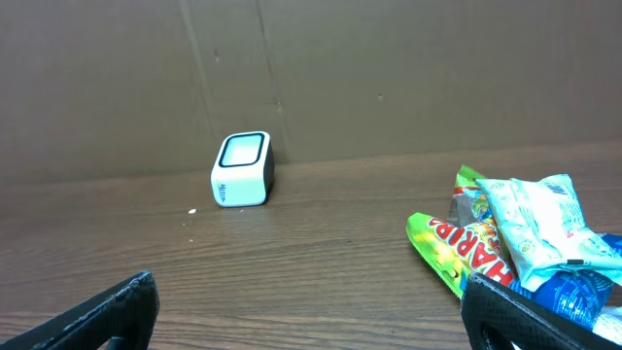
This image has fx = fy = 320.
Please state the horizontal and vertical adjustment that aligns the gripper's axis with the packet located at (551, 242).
right by 189mm and down by 79mm
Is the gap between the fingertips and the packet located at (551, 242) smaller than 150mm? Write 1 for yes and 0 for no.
0
